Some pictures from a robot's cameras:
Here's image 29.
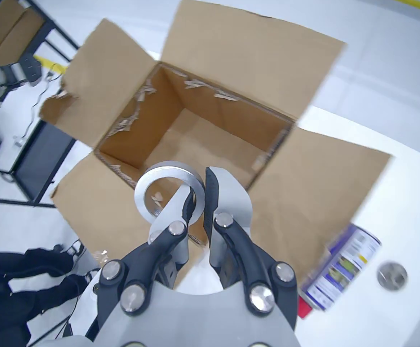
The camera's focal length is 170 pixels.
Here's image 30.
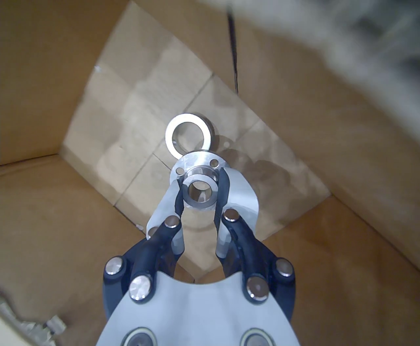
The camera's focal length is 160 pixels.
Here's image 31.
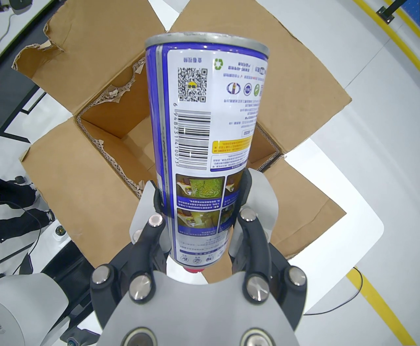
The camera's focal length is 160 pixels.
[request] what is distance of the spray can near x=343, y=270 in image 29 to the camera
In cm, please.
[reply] About 29.2 cm from the camera.
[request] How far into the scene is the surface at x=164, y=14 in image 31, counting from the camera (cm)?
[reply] Around 47.8 cm.
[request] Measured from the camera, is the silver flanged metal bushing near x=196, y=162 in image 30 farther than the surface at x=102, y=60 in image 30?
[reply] nope
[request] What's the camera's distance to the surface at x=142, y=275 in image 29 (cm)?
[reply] 6.6 cm.
